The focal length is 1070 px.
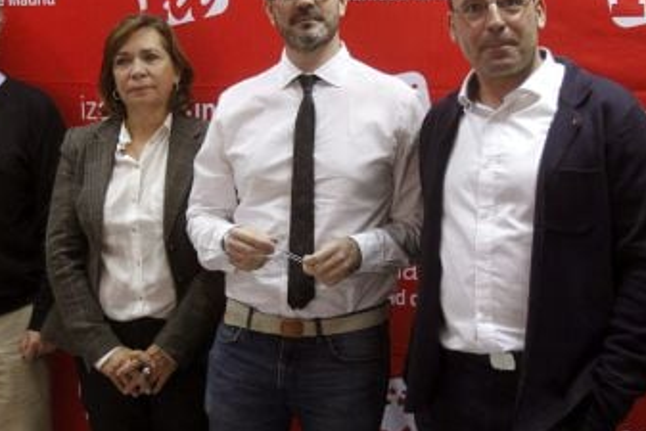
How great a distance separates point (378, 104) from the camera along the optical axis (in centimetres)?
224

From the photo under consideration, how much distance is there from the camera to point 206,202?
2.33 meters

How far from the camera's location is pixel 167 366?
2.40 meters

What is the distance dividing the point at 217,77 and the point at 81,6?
444 mm

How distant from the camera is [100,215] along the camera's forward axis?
2.48m

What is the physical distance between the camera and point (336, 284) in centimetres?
218

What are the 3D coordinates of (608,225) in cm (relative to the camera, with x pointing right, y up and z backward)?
(50, -1, -191)

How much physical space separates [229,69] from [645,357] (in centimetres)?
132

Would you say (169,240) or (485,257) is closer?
(485,257)

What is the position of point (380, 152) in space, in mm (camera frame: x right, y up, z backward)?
(118, 132, -2213)

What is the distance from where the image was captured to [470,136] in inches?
80.1

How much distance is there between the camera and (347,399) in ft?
7.31

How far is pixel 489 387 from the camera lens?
1.99m

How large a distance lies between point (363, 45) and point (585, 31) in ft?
1.75

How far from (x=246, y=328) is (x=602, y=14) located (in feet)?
3.63

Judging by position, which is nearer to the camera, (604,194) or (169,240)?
(604,194)

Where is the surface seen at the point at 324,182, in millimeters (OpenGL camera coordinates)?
(3, 68, -2205)

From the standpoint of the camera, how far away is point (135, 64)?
2.50m

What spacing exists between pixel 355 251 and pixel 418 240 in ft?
0.53

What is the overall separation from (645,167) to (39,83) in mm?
1697

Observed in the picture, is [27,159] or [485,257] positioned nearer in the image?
[485,257]
